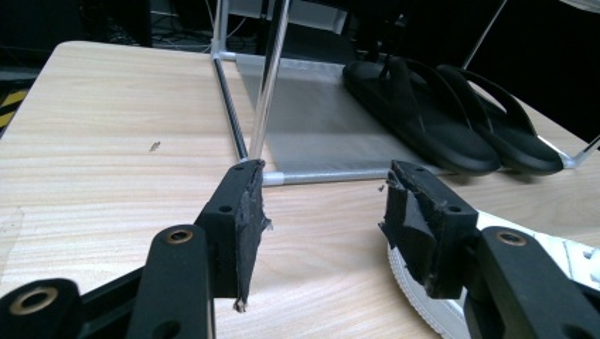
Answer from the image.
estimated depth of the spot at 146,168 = 253 millimeters.
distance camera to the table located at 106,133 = 275 millimeters.
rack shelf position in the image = 312,120
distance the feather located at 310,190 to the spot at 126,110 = Not in frame.
